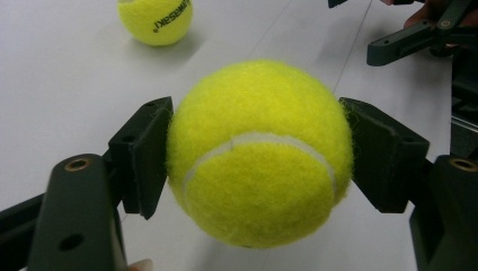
(1) Let's figure out how wide the tennis ball at [259, 163] is. I need it in m. Tell me briefly.
Solution: The tennis ball at [259, 163] is approximately 0.067m in width.
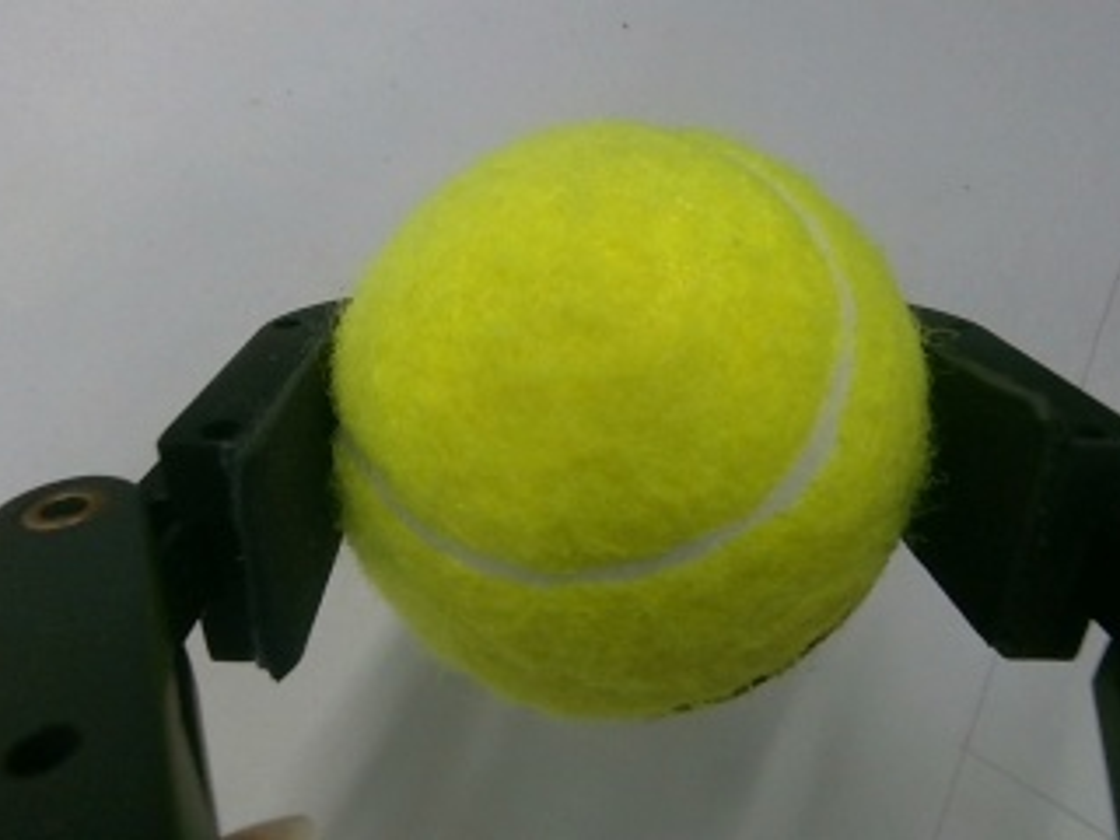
(2) Let's figure out how wide the yellow-green tennis ball at [628, 369] is. I need it in m. Tell me briefly.
Solution: The yellow-green tennis ball at [628, 369] is approximately 0.066m in width.
